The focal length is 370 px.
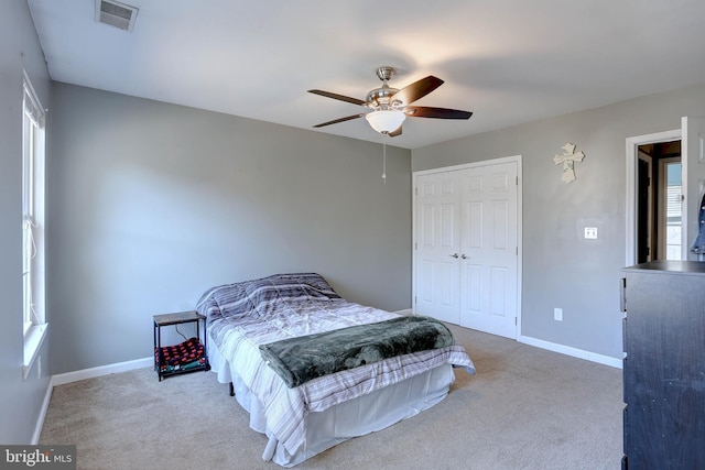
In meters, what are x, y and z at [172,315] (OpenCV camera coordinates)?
(-1.61, 0.72, 3.31)

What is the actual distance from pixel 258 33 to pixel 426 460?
2631 mm

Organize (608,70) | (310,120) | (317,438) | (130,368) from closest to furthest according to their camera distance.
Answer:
(317,438)
(608,70)
(130,368)
(310,120)

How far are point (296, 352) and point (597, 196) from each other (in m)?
3.15

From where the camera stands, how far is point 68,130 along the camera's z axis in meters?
2.97

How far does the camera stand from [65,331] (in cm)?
298

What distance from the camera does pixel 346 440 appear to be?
2244 millimetres

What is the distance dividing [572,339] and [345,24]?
140 inches

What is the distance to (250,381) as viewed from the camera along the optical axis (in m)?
2.27

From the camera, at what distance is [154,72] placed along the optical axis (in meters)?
2.75

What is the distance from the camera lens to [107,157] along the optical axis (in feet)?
10.3

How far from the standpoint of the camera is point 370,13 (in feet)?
6.52

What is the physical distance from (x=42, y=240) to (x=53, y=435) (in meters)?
1.31

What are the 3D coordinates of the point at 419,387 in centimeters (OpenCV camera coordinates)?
(47, 108, 263)

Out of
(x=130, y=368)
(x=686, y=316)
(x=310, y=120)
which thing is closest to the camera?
(x=686, y=316)

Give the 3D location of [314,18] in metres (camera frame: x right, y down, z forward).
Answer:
(-0.21, -1.19, 2.04)

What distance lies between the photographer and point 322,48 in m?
2.38

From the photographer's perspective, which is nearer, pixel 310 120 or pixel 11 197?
pixel 11 197

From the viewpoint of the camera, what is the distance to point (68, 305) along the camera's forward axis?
9.82 feet

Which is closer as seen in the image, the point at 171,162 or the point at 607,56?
the point at 607,56

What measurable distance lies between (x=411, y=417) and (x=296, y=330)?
0.99 meters

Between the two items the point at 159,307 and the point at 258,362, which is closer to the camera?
the point at 258,362

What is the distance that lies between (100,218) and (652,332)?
12.1 feet
